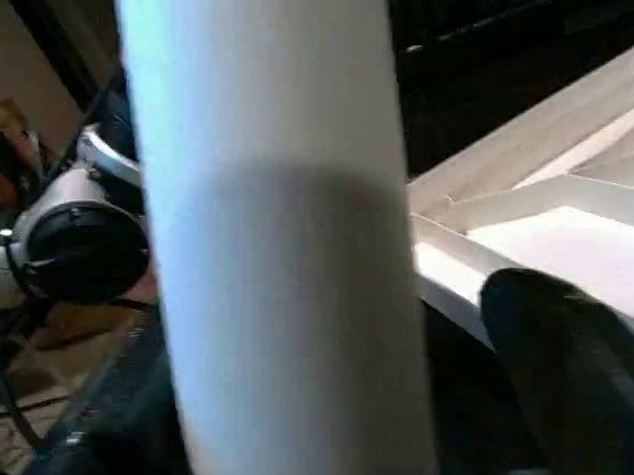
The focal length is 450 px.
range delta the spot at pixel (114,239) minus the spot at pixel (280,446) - 17 cm
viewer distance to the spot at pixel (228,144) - 6 cm
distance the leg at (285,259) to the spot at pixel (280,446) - 3 cm
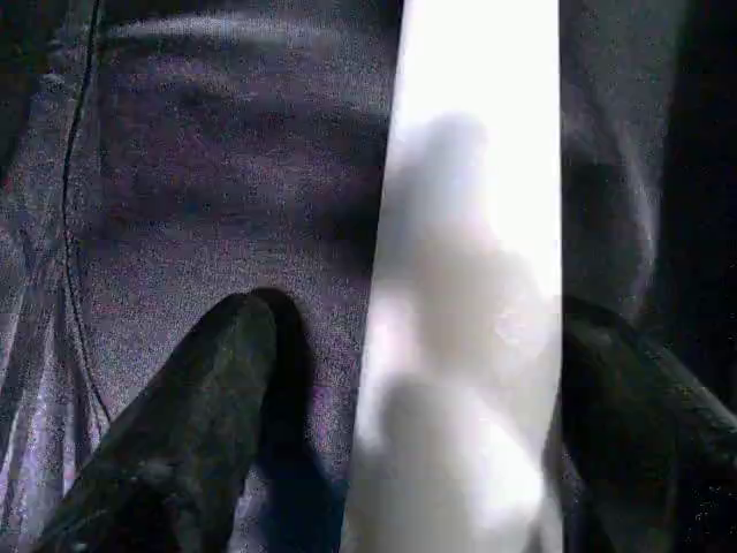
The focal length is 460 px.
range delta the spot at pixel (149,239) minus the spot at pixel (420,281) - 3 cm
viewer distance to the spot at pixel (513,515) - 7 cm
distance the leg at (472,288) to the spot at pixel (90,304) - 9 cm
